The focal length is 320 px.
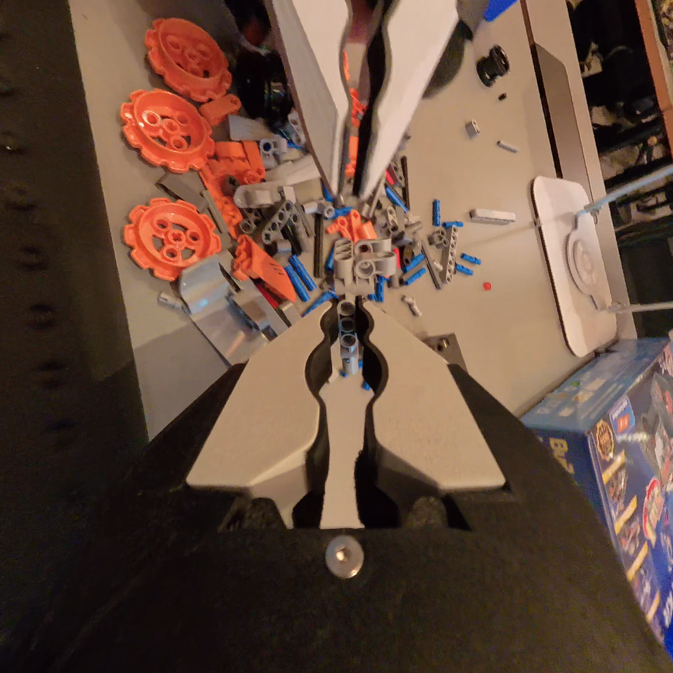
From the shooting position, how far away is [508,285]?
323mm

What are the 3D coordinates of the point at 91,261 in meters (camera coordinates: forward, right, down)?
(0.135, -0.099, -0.030)

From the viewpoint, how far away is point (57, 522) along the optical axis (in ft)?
0.382

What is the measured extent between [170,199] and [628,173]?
213.0 centimetres

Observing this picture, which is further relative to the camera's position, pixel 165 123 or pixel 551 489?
pixel 165 123

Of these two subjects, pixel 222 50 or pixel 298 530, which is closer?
pixel 298 530

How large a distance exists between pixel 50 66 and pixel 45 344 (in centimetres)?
11.3

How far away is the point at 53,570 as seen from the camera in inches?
4.52

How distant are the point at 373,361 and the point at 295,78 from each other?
9.4 centimetres

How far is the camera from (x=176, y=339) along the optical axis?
0.161 meters

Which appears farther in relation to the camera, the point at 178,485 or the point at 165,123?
the point at 165,123

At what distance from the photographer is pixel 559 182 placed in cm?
41.0

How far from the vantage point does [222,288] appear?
16.5 centimetres

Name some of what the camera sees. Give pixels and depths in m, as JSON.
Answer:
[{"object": "grey holed beam", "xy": [346, 335], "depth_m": 0.135}, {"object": "white board", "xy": [571, 264], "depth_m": 0.390}]

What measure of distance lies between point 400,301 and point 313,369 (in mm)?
161

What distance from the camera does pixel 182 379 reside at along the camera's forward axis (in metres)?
0.160

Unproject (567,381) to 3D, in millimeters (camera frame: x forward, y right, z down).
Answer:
(355, 260, 50)

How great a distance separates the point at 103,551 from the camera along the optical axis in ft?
0.180
